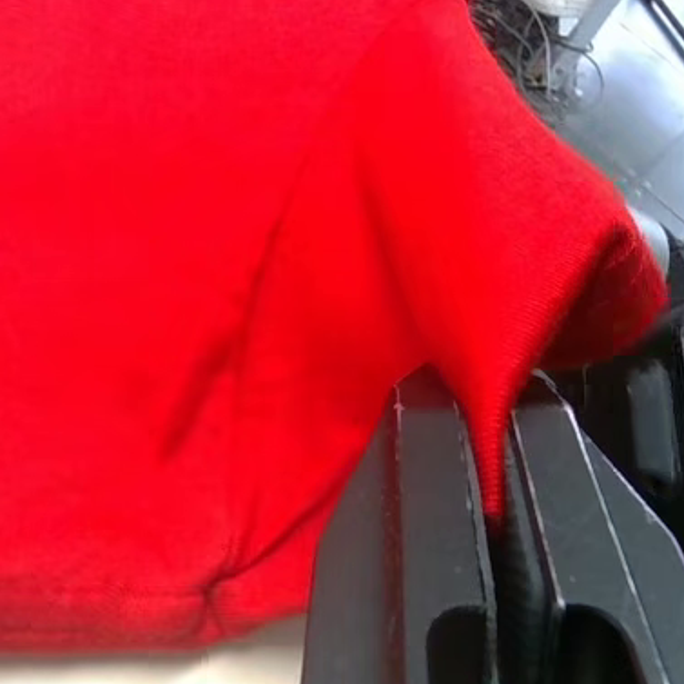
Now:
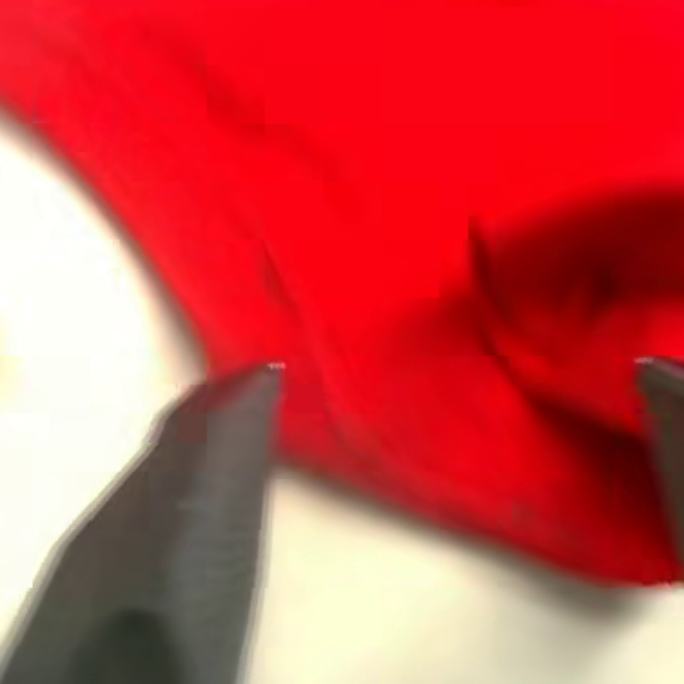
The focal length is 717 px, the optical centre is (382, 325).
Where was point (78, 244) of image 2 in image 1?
out of view
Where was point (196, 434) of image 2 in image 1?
on the gripper
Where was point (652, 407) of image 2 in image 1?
on the gripper
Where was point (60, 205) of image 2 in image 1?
out of view
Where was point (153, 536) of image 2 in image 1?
on the gripper
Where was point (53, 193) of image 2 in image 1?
out of view
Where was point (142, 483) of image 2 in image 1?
on the gripper
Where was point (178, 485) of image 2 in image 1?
on the gripper
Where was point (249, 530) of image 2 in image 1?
on the gripper
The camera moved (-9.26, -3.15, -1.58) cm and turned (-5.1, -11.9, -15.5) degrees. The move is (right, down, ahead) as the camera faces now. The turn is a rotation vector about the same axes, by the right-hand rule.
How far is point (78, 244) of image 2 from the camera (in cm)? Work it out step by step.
Same point in image 1: out of view, so can't triangulate
Depth ≈ 13.7 cm
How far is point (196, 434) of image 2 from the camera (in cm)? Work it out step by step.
Same point in image 1: it moves with the camera, so can't triangulate
Depth ≈ 7.5 cm
